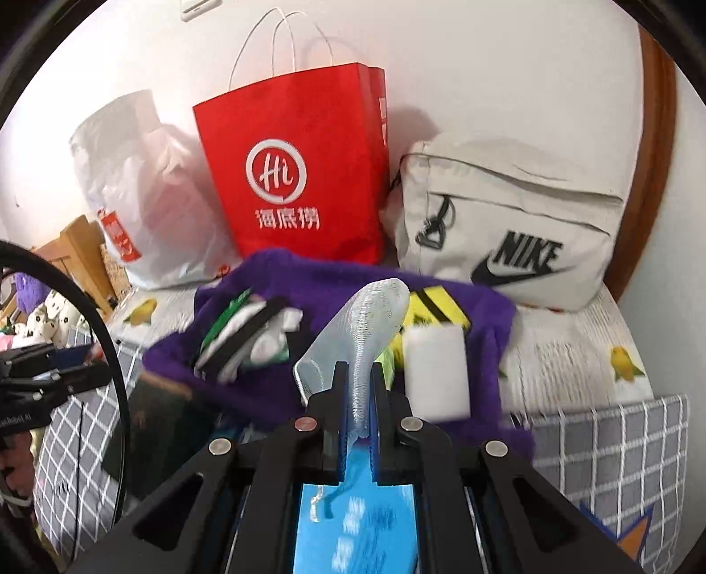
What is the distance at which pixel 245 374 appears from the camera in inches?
10.45

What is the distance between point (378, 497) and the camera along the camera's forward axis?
0.429 feet

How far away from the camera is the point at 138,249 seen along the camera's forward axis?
31.6 centimetres

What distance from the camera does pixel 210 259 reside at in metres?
0.40

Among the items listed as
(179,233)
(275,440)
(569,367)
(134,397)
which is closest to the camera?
(275,440)

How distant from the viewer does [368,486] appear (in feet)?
0.45

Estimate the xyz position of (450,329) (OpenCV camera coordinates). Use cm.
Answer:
(8.2, 3.5, 22.0)

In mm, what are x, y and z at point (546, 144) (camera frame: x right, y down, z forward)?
(312, -238, 320)

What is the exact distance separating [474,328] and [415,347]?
96mm

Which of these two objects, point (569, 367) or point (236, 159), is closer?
point (569, 367)

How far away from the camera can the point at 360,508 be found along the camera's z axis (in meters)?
0.13

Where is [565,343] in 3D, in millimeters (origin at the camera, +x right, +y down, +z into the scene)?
(264, 67, 259)

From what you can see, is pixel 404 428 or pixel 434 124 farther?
pixel 434 124

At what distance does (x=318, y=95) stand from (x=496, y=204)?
0.737 feet

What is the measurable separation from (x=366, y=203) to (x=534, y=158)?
0.24 metres

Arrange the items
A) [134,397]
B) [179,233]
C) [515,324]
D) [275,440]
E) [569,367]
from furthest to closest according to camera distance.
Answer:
[179,233], [515,324], [569,367], [134,397], [275,440]

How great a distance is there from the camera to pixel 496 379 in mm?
209

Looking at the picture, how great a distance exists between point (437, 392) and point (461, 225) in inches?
7.22

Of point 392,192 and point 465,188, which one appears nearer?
point 465,188

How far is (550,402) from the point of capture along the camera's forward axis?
209 mm

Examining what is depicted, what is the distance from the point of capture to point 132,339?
0.32m

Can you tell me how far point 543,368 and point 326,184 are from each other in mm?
323

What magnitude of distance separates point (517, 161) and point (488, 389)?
0.871 feet
